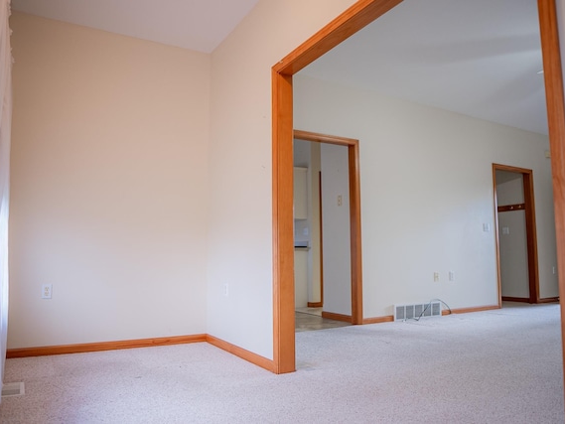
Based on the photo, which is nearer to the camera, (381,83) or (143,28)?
(143,28)

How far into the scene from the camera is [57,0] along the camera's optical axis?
10.3 ft

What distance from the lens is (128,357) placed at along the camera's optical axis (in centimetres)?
310

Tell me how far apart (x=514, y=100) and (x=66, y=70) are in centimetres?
478

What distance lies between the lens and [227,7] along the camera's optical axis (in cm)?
319

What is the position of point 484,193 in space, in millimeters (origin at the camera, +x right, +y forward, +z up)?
(2608, 5701, 244)

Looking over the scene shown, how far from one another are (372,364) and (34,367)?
7.03 feet

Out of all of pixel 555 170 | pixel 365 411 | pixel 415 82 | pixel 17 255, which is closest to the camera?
pixel 555 170

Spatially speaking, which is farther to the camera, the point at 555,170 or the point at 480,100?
the point at 480,100

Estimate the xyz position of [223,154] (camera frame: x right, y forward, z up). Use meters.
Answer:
(-0.47, 3.56, 0.46)

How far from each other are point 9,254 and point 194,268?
1.33 m

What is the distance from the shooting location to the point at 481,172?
5.71 m

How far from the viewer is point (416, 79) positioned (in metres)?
4.55

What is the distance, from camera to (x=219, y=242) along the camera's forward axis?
3.56 m

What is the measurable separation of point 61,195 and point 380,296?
3.16 m

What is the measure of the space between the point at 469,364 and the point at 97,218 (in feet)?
9.33

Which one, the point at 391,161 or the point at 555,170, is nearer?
the point at 555,170

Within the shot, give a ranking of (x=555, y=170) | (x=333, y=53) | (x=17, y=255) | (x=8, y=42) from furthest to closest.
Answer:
(x=333, y=53)
(x=17, y=255)
(x=8, y=42)
(x=555, y=170)

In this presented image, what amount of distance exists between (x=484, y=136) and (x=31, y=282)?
5.40 metres

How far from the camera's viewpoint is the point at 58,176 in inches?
132

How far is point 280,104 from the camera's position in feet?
9.27

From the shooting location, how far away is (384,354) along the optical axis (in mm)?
3100

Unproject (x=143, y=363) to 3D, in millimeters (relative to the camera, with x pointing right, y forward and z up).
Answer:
(-903, 2909, -988)
